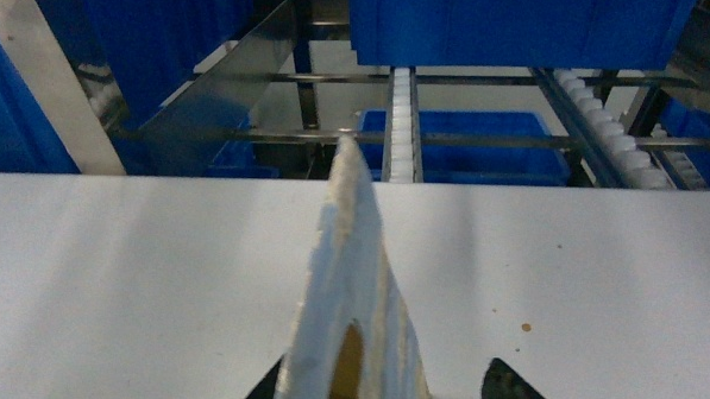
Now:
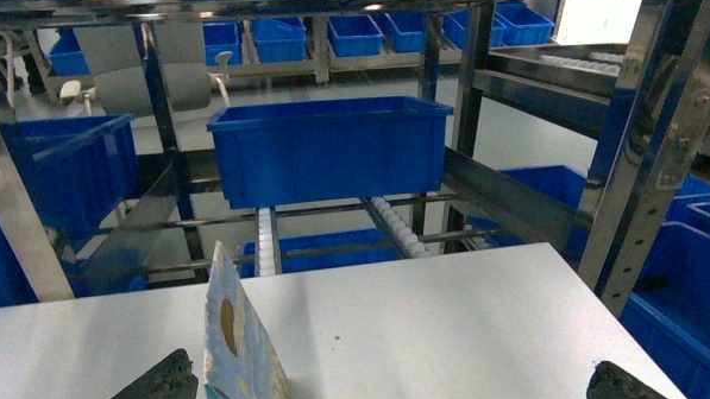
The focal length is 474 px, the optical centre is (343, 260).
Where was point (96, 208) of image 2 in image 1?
[193, 47]
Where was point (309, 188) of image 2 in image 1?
[470, 46]
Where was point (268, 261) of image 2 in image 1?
[403, 149]
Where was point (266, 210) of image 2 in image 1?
[405, 72]
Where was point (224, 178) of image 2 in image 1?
[354, 22]
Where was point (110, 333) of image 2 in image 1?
[161, 242]
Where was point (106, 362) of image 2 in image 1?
[147, 293]
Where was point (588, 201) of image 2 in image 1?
out of view
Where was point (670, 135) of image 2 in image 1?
out of view
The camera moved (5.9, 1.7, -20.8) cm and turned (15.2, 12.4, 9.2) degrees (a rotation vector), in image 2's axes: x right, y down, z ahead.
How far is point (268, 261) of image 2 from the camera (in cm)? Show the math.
Match in image 1: (403, 149)
Lens distortion: small
Corrected for the turn = (403, 149) rotated by (-15.2, -12.4, -9.2) degrees = (292, 277)
Parallax in x = 292 - 268 = 24 px
Pixels from centre = 292 - 343 = -51 px
Depth = (focal length * move right - pixels from centre * move ahead) / parallax = (474 * 5.9 - (-51) * (-20.8)) / 24 = (2796.6 - 1060.8) / 24 = 1735.8 / 24 = 72.3 cm
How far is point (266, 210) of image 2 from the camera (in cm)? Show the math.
Match in image 1: (405, 72)
Lens distortion: small
Corrected for the turn = (405, 72) rotated by (-15.2, -12.4, -9.2) degrees = (282, 207)
Parallax in x = 282 - 266 = 16 px
Pixels from centre = 282 - 343 = -61 px
Depth = (focal length * move right - pixels from centre * move ahead) / parallax = (474 * 5.9 - (-61) * (-20.8)) / 16 = (2796.6 - 1268.8) / 16 = 1527.8 / 16 = 95.5 cm
